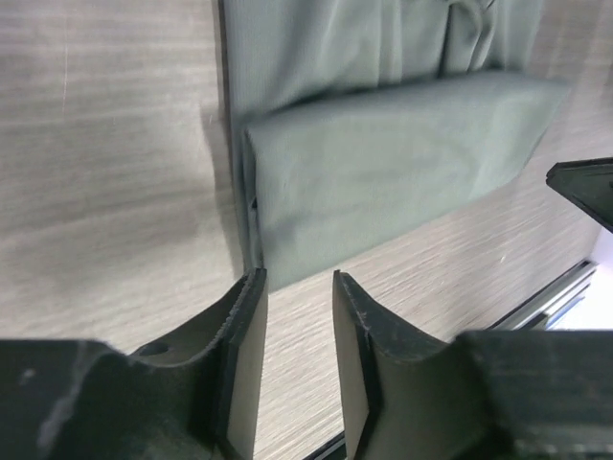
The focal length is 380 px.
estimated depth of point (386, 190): 20.4 cm.
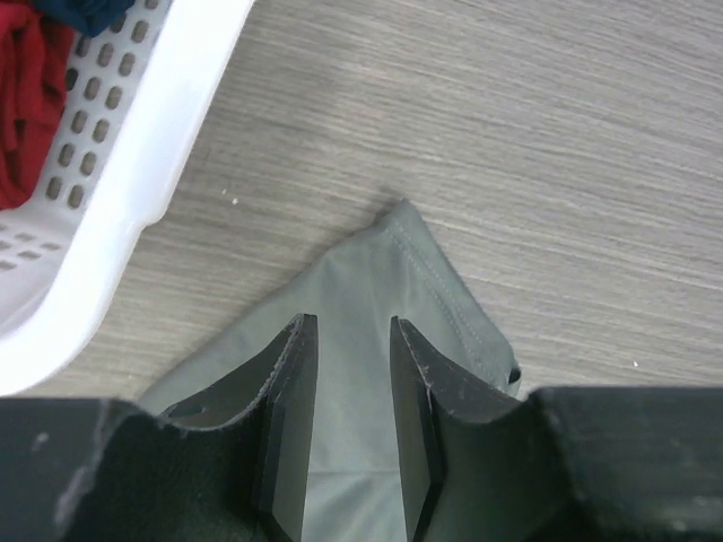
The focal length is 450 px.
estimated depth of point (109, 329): 20.9 cm.
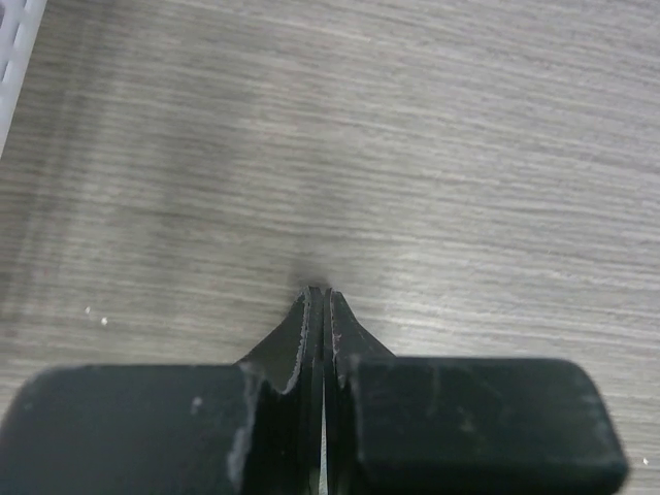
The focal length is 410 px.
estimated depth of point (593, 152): 16.4 cm.
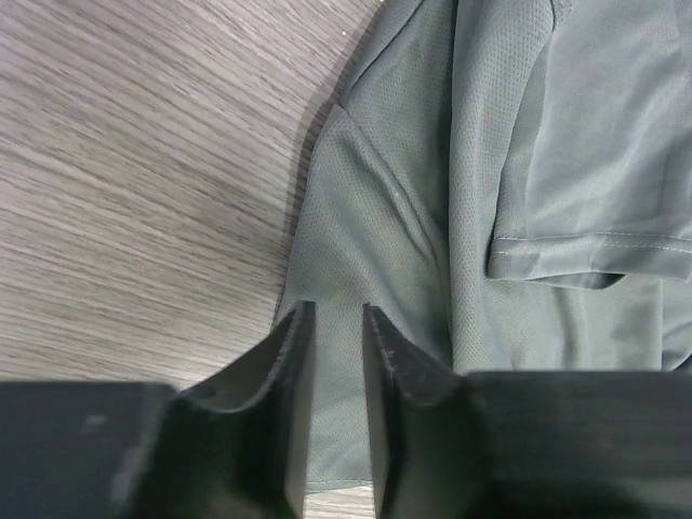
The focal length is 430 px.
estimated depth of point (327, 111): 14.8 cm.
